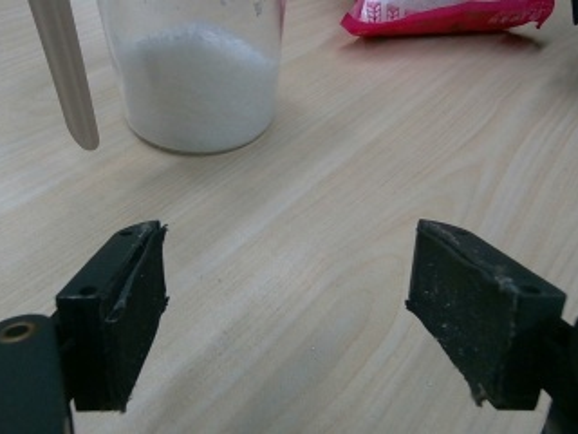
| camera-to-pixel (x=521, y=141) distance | 8.6 in |
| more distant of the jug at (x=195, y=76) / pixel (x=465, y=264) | the jug at (x=195, y=76) |
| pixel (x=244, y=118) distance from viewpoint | 6.9 in |
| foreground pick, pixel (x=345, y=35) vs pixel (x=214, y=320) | pixel (x=214, y=320) |
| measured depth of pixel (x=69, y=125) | 5.6 in |
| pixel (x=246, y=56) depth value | 6.1 in |
